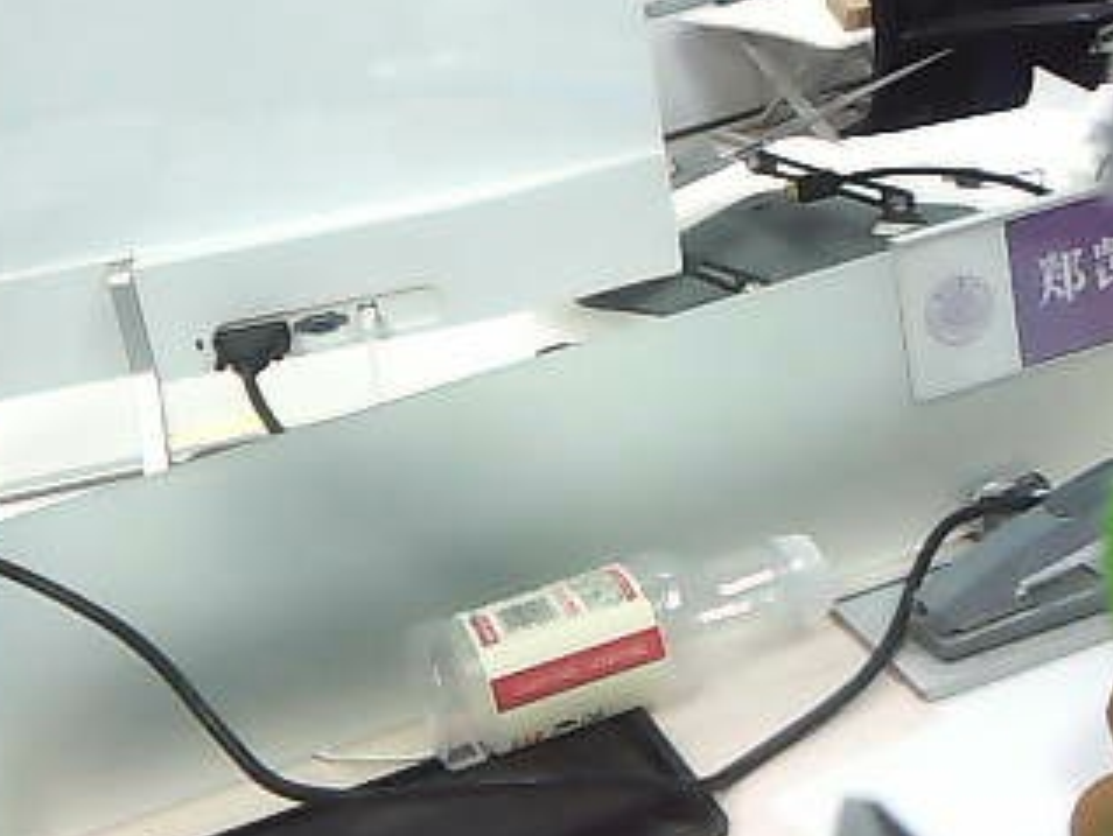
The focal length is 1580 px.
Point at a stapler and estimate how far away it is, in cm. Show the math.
Position in the image: (1027, 582)
Endpoints: (1002, 529), (1062, 619)
Size in the image = √((1062 − 1002)² + (619 − 529)²) = 108 px
Physical size ≈ 4.8 cm
Depth = focal length × physical size ÷ size in the image = 1580 × 4.8 ÷ 108 = 70.2 cm
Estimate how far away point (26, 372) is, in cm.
90.4
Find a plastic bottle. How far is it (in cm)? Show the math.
Position in the image: (523, 669)
Endpoints: (429, 699), (828, 571)
Size in the image = √((828 − 429)² + (699 − 571)²) = 419 px
Physical size ≈ 20.2 cm
Depth = focal length × physical size ÷ size in the image = 1580 × 20.2 ÷ 419 = 76.2 cm
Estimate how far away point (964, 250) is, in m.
0.780
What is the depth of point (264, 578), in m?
0.746
